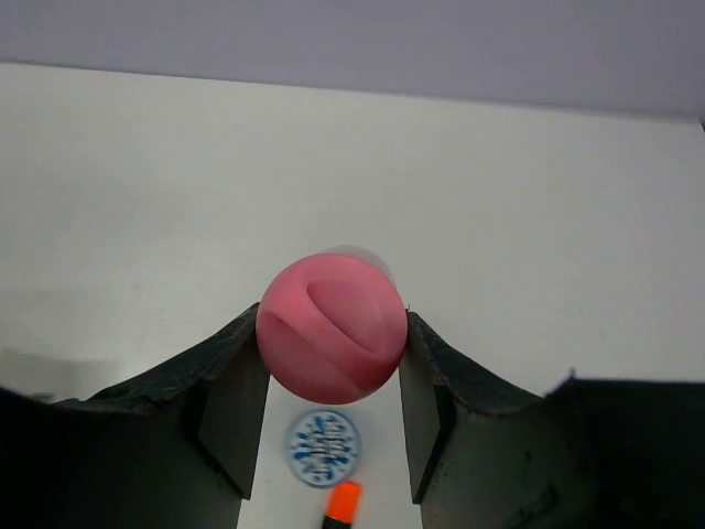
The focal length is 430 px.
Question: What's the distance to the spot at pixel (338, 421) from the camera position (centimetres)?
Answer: about 37.1 cm

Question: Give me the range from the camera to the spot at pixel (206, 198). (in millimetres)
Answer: about 484 mm

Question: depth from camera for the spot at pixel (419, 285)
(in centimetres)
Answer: about 49.9 cm

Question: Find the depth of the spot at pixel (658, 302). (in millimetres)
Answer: about 553 mm

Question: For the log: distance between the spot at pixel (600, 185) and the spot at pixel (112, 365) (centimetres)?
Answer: about 64.0 cm

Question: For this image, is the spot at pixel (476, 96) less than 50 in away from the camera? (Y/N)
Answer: Y

